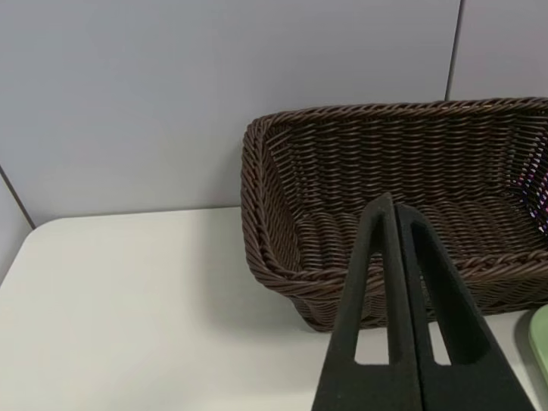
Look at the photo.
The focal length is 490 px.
Input: What's the distance to the brown basket seen at (x=459, y=182) from the camera position?
(A) 5.9 cm
(B) 23.2 cm
(C) 11.7 cm
(D) 46.1 cm
Output: (D) 46.1 cm
Input: Distance of the spot at pixel (x=132, y=306) from the lens?
(A) 82.7 cm
(B) 161.0 cm
(C) 42.5 cm
Output: (C) 42.5 cm
Input: Let me know the depth of the spot at pixel (x=91, y=190).
(A) 12.4 cm
(B) 24.9 cm
(C) 50.1 cm
(D) 6.2 cm
Output: (C) 50.1 cm
Input: Please tell me the depth of the spot at pixel (x=127, y=44) as seen from the camera.
(A) 14.8 cm
(B) 8.9 cm
(C) 24.6 cm
(D) 40.9 cm
Output: (D) 40.9 cm
